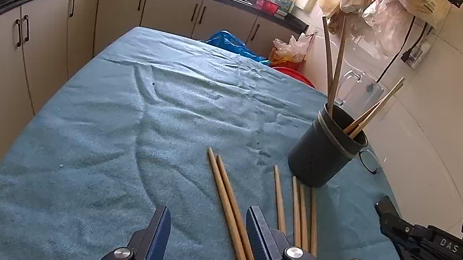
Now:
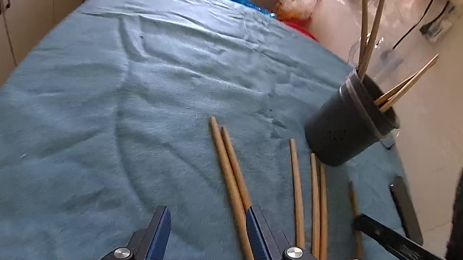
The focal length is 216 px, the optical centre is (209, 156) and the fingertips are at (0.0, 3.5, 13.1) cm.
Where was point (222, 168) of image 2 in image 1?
[217, 185]
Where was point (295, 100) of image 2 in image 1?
[281, 136]
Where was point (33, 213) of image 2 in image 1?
[67, 209]
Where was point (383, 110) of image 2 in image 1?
[352, 136]
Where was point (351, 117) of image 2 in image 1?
[325, 144]
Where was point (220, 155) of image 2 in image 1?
[215, 175]
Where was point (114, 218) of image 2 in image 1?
[133, 215]
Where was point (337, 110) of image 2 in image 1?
[312, 139]
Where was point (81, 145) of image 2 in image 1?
[108, 162]
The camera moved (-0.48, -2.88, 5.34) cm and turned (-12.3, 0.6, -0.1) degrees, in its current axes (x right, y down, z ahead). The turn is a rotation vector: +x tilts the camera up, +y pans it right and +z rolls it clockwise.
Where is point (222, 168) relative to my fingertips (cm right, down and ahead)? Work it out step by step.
Match in image 1: (217, 185)
Lens distortion: small
With the camera's turn undone = (217, 185) rotated by (12.3, -0.6, 0.1) degrees = (215, 138)
Disparity in y = 138 - 168 = -30 px
Pixels from centre = 138 - 156 = -18 px
Depth = (focal length * move down - pixels from centre * move ahead) / disparity = (216 * (-2.88) - (-18) * 5.34) / (-30) = (-622.08 - (-96.12)) / (-30) = -525.96 / (-30) = 17.5 cm
Right of the camera = (x - centre x) * depth / focal length = (222 - 209) * 17.5 / 216 = 1.1 cm
Down from the camera = (y - centre y) * depth / focal length = (168 - 156) * 17.5 / 216 = 1.0 cm
Offset = (right, down, depth) - fingertips = (1.1, 1.0, 17.5) - (0.0, 3.5, 13.1) = (1.1, -2.5, 4.4) cm
Between the fingers? no
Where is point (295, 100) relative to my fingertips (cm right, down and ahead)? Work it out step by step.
Match in image 1: (281, 136)
Lens distortion: too large to triangulate
Depth by eye: about 27.6 cm
Right of the camera: about 12.0 cm
Down from the camera: about -7.7 cm
Offset = (right, down, depth) - fingertips = (12.0, -7.7, 27.6) - (0.0, 3.5, 13.1) = (12.0, -11.2, 14.5) cm
Between the fingers? no
